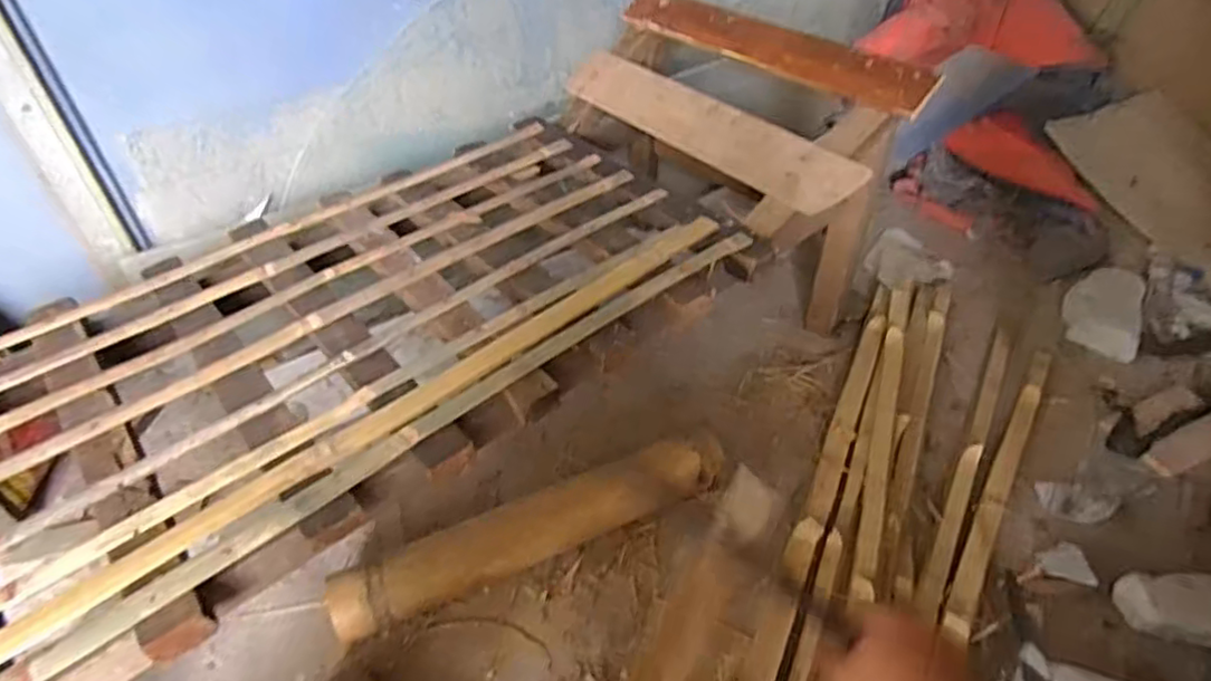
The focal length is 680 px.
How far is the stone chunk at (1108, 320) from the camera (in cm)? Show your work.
Edges: (1114, 266), (1114, 360)
Real span ≈ 18.6 cm
Apparent span = 360 - 266 = 94 px
Distance from the camera = focal length × real span / apparent span = 680 × 18.6 / 94 = 134.6 cm
